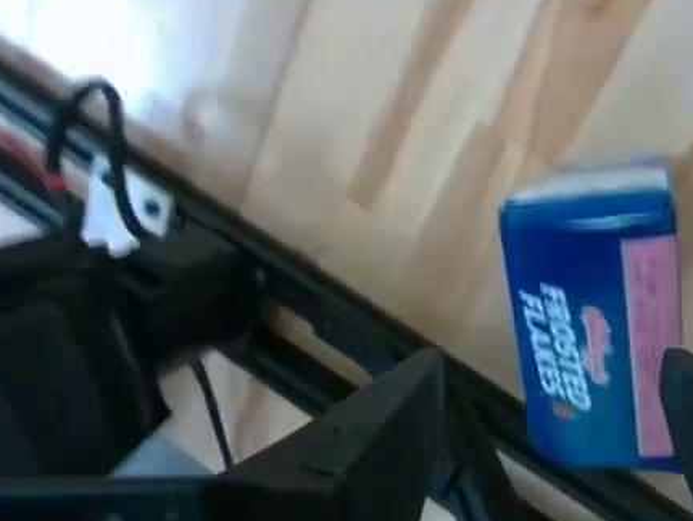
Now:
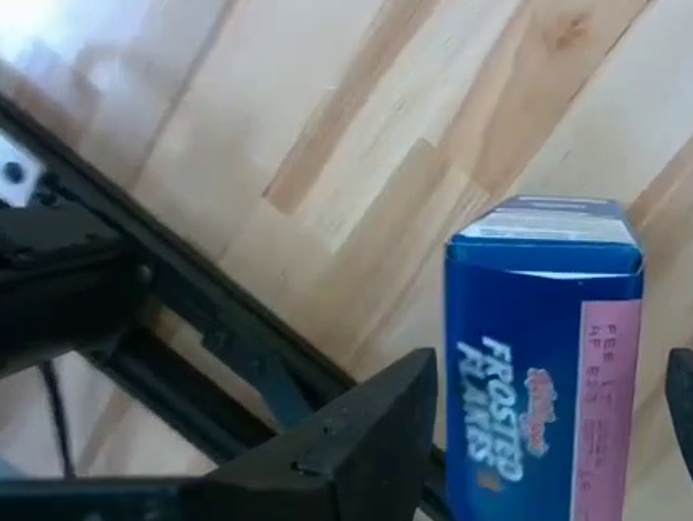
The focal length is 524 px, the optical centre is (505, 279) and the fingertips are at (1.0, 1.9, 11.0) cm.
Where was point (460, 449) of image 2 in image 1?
[534, 385]
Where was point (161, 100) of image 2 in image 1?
[254, 128]
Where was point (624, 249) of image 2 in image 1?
[656, 193]
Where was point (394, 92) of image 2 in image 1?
[446, 85]
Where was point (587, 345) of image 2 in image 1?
[631, 281]
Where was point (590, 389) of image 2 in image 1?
[639, 320]
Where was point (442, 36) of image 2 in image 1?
[483, 26]
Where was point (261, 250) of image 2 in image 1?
[352, 245]
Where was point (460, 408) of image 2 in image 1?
[530, 349]
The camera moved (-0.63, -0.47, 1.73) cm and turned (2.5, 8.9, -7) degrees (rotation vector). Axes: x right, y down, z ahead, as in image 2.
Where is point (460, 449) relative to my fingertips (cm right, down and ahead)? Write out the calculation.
Same point in image 1: (534, 385)
Lens distortion: small
Corrected for the turn = (534, 385) rotated by (-2.5, -8.9, 7) degrees = (438, 407)
Parallax in y = 407 − 449 = -42 px
Pixels from centre = 407 − 279 = 128 px
Depth = (focal length × move down − pixels from centre × move ahead) ÷ parallax = (524 × (-0.47) − 128 × 1.73) ÷ (-42) = (-246.28 − 221.44) ÷ (-42) = -467.72 ÷ (-42) = 11.1 cm
Right of the camera = (x − centre x) × depth ÷ focal length = (460 − 505) × 11.1 ÷ 524 = -1.0 cm
Down from the camera = (y − centre y) × depth ÷ focal length = (449 − 279) × 11.1 ÷ 524 = 3.6 cm
From the fingertips = (right, down, depth) − fingertips = (-1.0, 3.6, 11.1) − (1.0, 1.9, 11.0) = (-2.0, 1.7, 0.1) cm
Is that point where the fingertips would close? maybe
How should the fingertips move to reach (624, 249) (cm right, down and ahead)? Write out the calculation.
Same point in image 1: (656, 193)
Lens distortion: small
Corrected for the turn = (656, 193) rotated by (-2.5, -8.9, 7) degrees = (578, 232)
Parallax in x = 578 − 624 = -46 px
Pixels from centre = 578 − 505 = 73 px
Depth = (focal length × move right − pixels from centre × move ahead) ÷ parallax = (524 × (-0.63) − 73 × 1.73) ÷ (-46) = (-330.12 − 126.29) ÷ (-46) = -456.41 ÷ (-46) = 9.9 cm
Right of the camera = (x − centre x) × depth ÷ focal length = (624 − 505) × 9.9 ÷ 524 = 2.2 cm
Down from the camera = (y − centre y) × depth ÷ focal length = (249 − 279) × 9.9 ÷ 524 = -0.6 cm
From the fingertips = (right, down, depth) − fingertips = (2.2, -0.6, 9.9) − (1.0, 1.9, 11.0) = (1.2, -2.5, -1.1) cm
Is that point where the fingertips would close? no
